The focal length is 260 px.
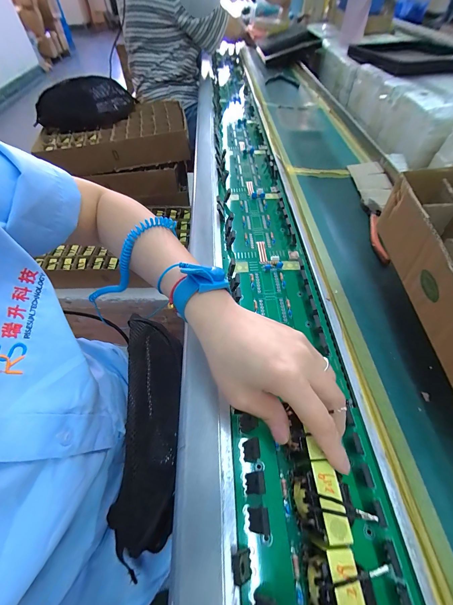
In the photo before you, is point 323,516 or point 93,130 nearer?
point 323,516

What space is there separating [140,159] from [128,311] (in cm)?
42.1

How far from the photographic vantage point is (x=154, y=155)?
714 mm

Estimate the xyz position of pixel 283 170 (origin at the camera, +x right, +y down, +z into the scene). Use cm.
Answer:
(11.8, -27.3, 52.8)

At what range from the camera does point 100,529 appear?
10.94 inches

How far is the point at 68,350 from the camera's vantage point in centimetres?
21.1

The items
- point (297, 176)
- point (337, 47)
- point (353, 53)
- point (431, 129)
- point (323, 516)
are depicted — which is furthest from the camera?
point (337, 47)

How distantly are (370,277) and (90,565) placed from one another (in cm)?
49.2

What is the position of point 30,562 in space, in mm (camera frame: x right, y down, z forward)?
(-121, 160, 158)

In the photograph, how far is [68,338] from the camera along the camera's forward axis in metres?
0.21

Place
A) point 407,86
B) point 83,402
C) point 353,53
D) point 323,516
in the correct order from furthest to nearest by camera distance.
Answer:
point 353,53 > point 407,86 > point 83,402 > point 323,516

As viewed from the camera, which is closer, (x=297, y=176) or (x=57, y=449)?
(x=57, y=449)

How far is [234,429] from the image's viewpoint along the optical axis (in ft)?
0.78

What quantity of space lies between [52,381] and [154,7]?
1.43 meters

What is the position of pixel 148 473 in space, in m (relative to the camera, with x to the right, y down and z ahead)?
(-0.085, 0.186, 0.279)

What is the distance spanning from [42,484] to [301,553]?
0.19 metres

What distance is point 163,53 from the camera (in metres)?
1.05

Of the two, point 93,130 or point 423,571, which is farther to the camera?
point 93,130

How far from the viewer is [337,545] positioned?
0.516 ft

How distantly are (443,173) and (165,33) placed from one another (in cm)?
127.4

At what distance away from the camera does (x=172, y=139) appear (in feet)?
2.29

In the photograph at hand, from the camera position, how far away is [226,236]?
0.40 m

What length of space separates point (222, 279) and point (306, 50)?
4.820 ft
